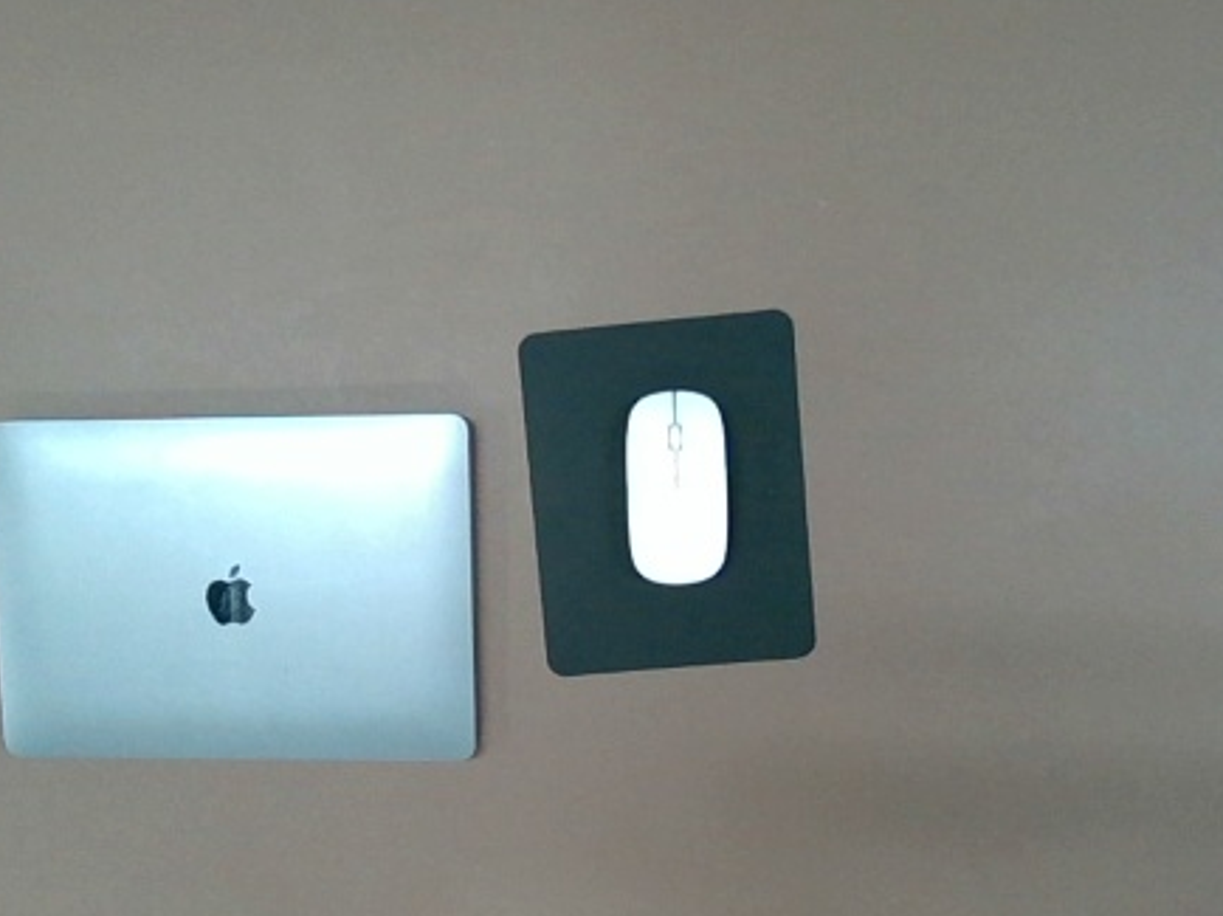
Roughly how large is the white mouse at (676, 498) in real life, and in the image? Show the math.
Physical size ≈ 11.5 cm
Endpoints: (673, 390), (680, 584)
Size in the image = sqrt((680 - 673)^2 + (584 - 390)^2) = 194 px
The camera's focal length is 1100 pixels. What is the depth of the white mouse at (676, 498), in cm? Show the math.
Depth = focal length * physical size / size in the image = 1100 * 11.5 / 194 = 65.2 cm
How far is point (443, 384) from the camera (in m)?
0.660
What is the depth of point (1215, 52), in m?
0.620
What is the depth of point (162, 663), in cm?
68.0
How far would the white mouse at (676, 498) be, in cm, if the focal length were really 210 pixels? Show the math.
Depth = focal length * physical size / size in the image = 210 * 11.5 / 194 = 12.4 cm
